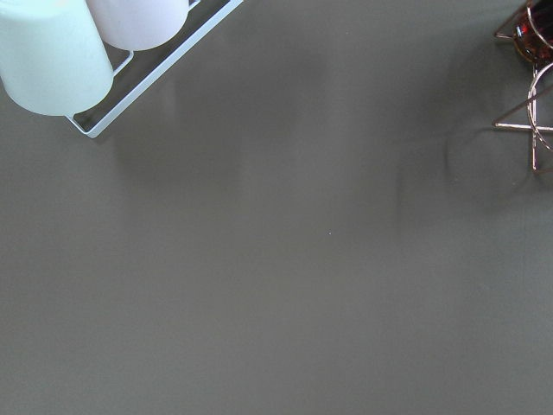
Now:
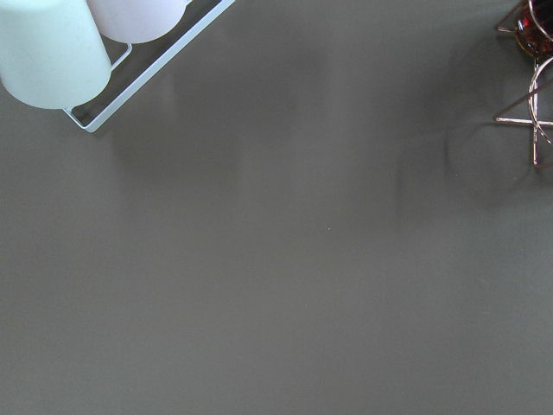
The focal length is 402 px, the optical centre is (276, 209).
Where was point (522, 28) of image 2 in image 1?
[520, 34]
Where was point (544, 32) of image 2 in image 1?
[543, 39]
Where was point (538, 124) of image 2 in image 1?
[537, 129]
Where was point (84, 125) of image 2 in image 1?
[86, 131]
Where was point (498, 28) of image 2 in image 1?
[496, 35]
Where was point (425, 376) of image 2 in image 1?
[426, 381]
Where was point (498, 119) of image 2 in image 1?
[497, 125]
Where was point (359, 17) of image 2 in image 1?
[358, 24]
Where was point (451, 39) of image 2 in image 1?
[450, 45]
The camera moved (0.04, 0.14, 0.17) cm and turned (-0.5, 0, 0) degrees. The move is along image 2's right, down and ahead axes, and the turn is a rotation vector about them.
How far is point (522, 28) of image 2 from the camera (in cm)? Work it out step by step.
Match in image 1: (520, 34)
Lens distortion: small
With the camera's turn undone = (520, 34) rotated by (0.5, 0, 0) degrees = (521, 30)
Disparity in y = 30 - 28 = 2 px, too small to triangulate
Depth by eye: about 37.1 cm
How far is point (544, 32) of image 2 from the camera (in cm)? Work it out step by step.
Match in image 1: (543, 39)
Lens distortion: small
With the camera's turn undone = (543, 39) rotated by (0.5, 0, 0) degrees = (544, 35)
Disparity in y = 35 - 32 = 3 px, too small to triangulate
Depth by eye: about 35.4 cm
